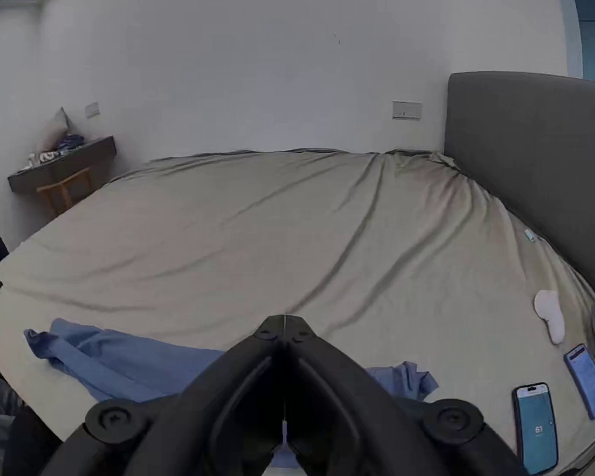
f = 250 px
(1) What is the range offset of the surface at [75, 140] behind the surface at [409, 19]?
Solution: Approximately 39.1 centimeters.
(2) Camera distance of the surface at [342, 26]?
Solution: Approximately 96.2 centimeters.
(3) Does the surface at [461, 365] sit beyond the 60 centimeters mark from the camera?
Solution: No.
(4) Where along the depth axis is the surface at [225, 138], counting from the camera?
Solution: Approximately 138.2 centimeters.
